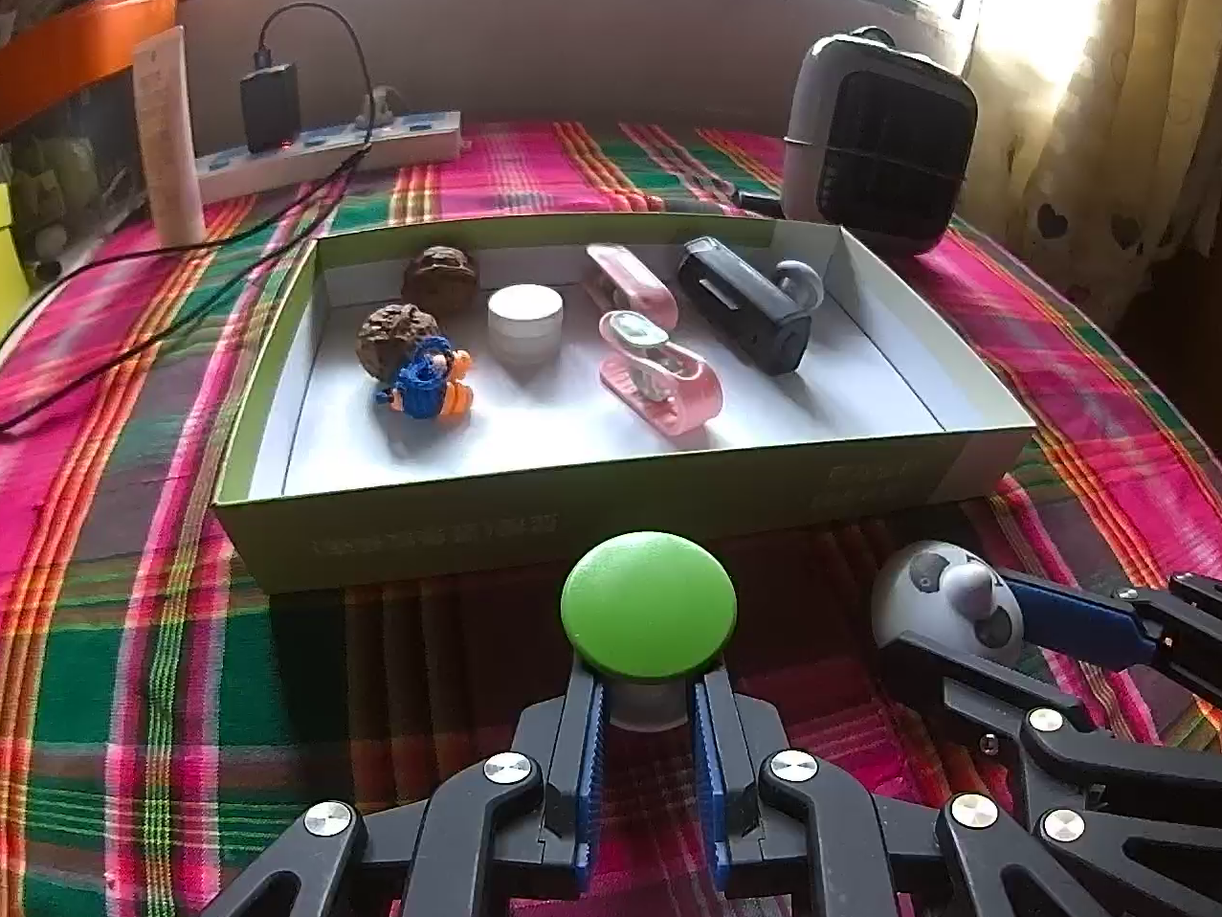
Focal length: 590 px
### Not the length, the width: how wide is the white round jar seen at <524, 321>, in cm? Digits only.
2.6

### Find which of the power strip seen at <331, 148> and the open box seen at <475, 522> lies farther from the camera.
power strip

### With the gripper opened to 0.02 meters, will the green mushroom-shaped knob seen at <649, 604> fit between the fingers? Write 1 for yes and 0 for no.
0

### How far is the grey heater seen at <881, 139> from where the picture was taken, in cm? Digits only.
27.2

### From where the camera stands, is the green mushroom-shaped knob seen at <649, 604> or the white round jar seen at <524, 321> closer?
green mushroom-shaped knob

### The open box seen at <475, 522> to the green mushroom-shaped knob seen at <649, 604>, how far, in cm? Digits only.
4.7

